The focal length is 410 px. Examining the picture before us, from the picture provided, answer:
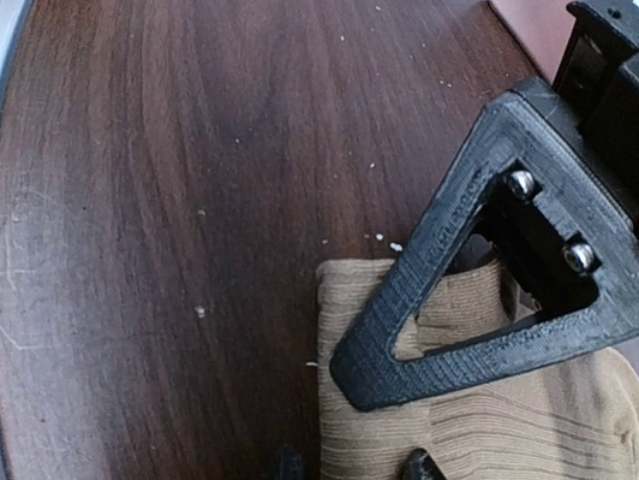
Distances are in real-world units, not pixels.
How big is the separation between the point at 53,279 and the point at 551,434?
182 millimetres

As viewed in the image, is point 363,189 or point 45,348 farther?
point 363,189

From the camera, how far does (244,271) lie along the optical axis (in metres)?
0.111

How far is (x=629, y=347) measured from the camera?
0.194 metres

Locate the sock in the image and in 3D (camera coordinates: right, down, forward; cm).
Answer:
[532,426], at (8.2, 7.2, 13.1)

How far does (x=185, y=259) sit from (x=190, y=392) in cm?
3.5

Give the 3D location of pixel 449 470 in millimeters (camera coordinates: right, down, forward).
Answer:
(40, 72, 109)

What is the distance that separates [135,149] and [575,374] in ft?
0.648

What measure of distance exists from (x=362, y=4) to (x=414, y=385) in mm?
190

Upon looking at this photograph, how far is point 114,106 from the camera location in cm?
11.1

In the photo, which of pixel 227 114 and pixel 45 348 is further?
pixel 227 114

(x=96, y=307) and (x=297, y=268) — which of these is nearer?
(x=96, y=307)

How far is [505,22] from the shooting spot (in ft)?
0.924

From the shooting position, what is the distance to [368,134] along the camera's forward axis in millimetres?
153

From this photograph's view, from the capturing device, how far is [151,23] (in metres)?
0.128

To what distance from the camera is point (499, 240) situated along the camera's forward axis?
0.363 feet

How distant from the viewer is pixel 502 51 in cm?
25.4

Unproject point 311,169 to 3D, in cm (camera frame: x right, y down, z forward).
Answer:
(-0.3, -2.3, 13.4)
